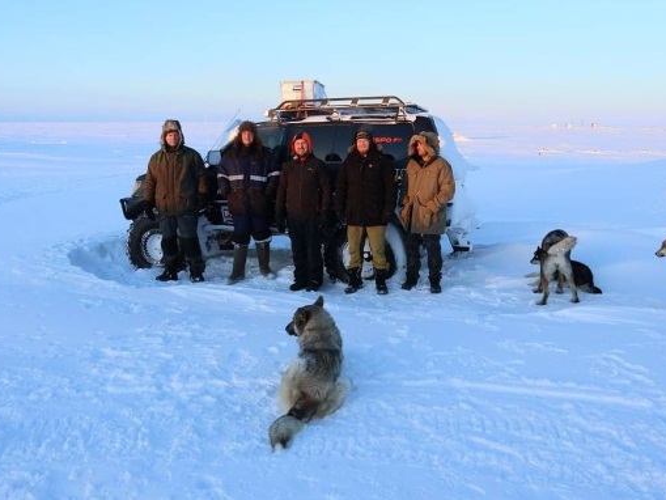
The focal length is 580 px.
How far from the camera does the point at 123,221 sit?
432 inches

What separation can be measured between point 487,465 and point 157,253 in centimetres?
569

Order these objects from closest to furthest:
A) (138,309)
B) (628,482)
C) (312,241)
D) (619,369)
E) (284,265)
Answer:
(628,482) < (619,369) < (138,309) < (312,241) < (284,265)

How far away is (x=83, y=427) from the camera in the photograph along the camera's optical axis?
3376 millimetres

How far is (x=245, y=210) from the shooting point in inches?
265

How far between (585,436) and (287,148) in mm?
5108

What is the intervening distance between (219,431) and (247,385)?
0.61m

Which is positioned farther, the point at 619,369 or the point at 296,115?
the point at 296,115

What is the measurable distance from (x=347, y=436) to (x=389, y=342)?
1467mm

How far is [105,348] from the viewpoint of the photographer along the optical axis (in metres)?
4.49

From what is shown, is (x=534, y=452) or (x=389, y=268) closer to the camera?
(x=534, y=452)

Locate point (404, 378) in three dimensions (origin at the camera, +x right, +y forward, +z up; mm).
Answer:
(498, 4012, -890)

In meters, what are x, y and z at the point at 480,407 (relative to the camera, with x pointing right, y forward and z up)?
(0.91, 3.54, -0.97)

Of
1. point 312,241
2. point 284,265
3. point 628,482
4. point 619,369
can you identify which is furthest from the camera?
point 284,265

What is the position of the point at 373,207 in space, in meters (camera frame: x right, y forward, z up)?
(0.44, 6.25, 0.46)

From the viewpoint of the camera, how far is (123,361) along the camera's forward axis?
4.25 meters

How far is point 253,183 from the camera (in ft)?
21.8

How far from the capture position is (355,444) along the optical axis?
10.5 feet

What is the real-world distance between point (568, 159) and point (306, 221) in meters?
24.2

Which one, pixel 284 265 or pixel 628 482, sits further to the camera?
pixel 284 265

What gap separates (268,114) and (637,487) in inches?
242

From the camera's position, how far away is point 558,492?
2739mm

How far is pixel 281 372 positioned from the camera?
4153 mm
